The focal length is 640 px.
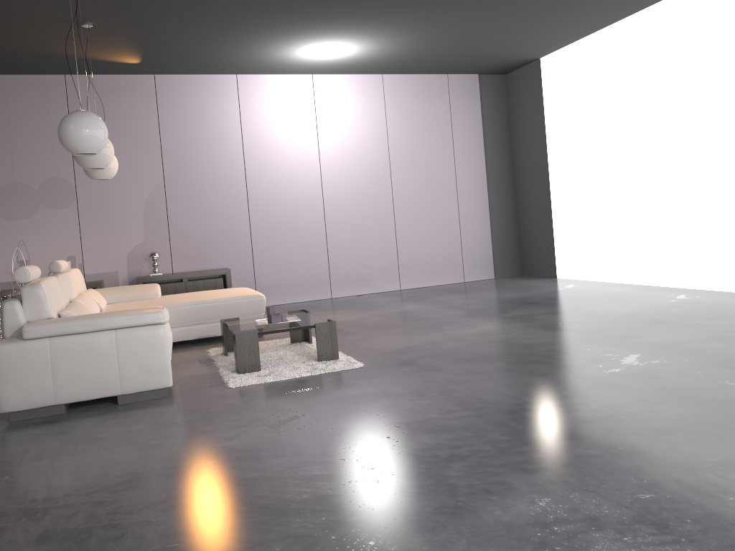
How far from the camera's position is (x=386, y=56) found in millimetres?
7856

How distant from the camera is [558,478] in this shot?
219 cm

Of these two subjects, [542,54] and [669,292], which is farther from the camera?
[542,54]

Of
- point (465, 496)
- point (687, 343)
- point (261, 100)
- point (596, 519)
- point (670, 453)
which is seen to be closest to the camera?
point (596, 519)

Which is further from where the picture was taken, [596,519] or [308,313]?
[308,313]

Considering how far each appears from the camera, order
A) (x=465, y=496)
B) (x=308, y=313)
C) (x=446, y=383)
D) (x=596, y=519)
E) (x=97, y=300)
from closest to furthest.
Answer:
(x=596, y=519) → (x=465, y=496) → (x=446, y=383) → (x=308, y=313) → (x=97, y=300)

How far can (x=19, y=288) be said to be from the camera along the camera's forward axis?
7.06 m

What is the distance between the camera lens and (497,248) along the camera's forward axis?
9.38 metres

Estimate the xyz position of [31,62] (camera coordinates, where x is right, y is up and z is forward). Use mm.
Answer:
(-3638, 1967, 6893)

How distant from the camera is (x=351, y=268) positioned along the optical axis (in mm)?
8624

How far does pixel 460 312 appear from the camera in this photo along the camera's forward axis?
6284 mm

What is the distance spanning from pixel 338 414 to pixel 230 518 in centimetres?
112

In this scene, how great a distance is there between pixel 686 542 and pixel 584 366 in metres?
2.05

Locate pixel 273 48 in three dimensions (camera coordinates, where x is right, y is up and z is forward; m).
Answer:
(-1.06, 2.19, 7.12)

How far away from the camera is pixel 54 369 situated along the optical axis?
11.8 ft

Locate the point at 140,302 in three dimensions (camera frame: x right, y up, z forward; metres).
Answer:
(-2.06, -0.53, 5.76)

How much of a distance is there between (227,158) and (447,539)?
22.4 ft

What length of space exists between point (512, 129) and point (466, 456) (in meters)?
7.59

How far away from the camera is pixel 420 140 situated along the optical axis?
896 cm

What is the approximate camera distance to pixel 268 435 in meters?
2.94

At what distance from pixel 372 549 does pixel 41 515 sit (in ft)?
4.10

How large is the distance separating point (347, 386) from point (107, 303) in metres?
3.22

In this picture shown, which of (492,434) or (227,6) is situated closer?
(492,434)
